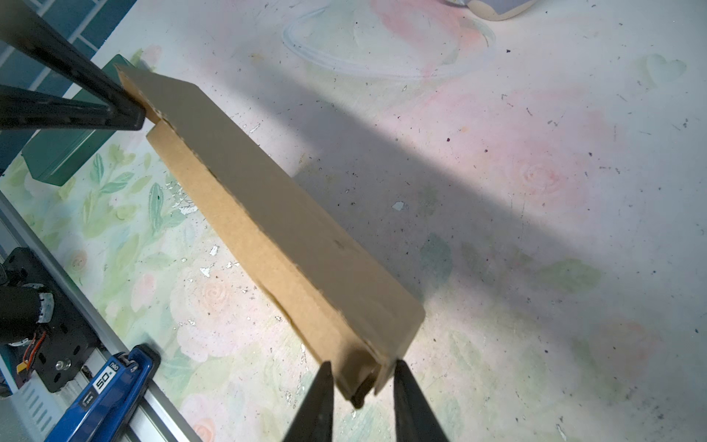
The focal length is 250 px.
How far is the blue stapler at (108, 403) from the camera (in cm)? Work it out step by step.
Actual size ~ 5.7 cm
Edges: (86, 385), (128, 420)
Apparent size = sqrt((128 - 86)**2 + (420 - 385)**2) = 55 px
Distance = focal length * actual size / apparent size = 250 * 5.7 / 55 = 25.9 cm
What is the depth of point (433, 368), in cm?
23.4
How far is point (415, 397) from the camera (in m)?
0.074
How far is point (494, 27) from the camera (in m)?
0.295
